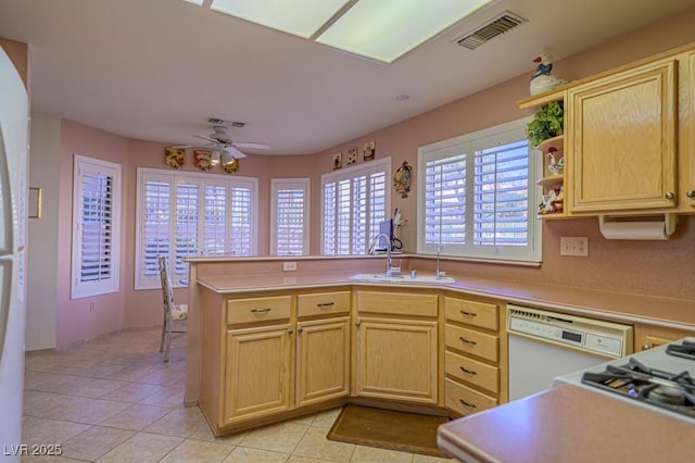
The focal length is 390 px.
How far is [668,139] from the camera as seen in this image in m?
1.84

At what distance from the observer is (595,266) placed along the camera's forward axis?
244 centimetres

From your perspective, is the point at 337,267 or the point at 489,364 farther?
the point at 337,267

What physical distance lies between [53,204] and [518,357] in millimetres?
4541

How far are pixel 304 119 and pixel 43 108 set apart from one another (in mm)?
2535

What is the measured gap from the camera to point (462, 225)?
334 cm

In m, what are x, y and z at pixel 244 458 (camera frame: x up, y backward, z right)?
(-1.27, -2.16, -0.57)

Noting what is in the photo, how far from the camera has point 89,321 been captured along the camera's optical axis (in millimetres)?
4496

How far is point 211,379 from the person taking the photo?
2.54 m

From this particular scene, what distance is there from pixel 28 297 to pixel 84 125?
6.36 feet

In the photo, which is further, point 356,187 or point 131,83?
point 356,187

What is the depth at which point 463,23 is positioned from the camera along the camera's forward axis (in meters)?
2.20

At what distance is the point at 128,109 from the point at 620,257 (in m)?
4.31

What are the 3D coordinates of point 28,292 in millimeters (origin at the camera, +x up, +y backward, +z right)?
(-616, -3885, -3201)

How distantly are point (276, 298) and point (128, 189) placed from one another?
3632 mm

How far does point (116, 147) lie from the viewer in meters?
4.86

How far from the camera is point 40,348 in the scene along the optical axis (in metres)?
3.95

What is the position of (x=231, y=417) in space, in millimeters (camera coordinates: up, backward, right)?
(-1130, -2348, -702)

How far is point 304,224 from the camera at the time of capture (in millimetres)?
5879

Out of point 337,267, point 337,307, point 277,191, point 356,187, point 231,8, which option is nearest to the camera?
point 231,8

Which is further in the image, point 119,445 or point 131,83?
point 131,83

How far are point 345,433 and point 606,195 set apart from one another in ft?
6.77

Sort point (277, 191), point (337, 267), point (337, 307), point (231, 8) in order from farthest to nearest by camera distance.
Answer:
point (277, 191)
point (337, 267)
point (337, 307)
point (231, 8)
